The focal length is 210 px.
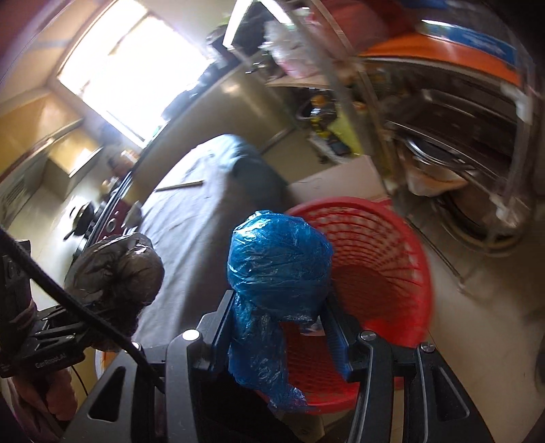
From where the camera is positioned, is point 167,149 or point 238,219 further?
point 167,149

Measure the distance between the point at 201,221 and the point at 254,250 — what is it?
0.729 ft

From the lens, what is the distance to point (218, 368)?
70 mm

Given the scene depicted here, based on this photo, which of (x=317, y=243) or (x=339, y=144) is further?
(x=339, y=144)

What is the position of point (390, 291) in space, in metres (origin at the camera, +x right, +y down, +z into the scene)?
(0.164, 0.073, 0.263)

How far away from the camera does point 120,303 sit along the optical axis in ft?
0.435

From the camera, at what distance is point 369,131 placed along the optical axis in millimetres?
431

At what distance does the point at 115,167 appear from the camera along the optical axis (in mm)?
1676

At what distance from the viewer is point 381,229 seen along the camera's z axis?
0.716ft

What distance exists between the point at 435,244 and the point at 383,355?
27.24 inches

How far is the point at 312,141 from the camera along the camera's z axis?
3.295 feet

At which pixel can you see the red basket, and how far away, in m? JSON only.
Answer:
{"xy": [385, 259], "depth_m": 0.250}

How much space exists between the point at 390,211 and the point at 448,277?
1.750 ft

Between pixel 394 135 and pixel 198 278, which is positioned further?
pixel 394 135

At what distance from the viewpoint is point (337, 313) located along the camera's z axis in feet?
0.314

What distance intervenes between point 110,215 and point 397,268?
1.486 m

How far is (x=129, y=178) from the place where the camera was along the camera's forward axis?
4.538ft

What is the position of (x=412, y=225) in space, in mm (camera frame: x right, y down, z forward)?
(488, -53, 635)
